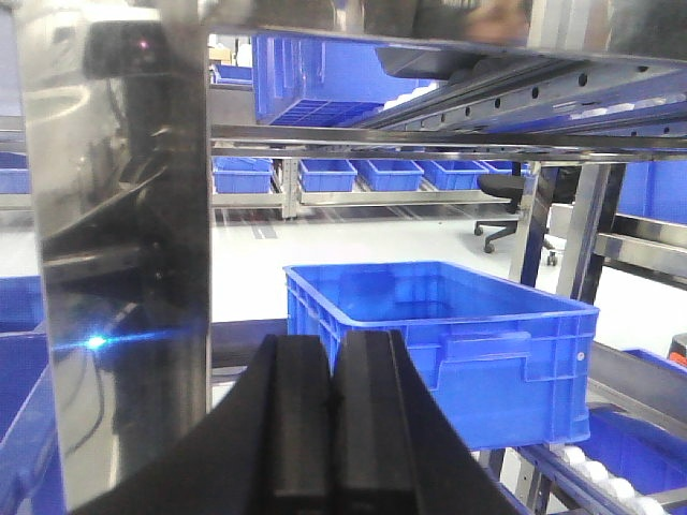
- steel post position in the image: column 118, row 248
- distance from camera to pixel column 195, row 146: 13.4 cm
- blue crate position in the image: column 451, row 343
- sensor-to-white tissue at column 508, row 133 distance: not found
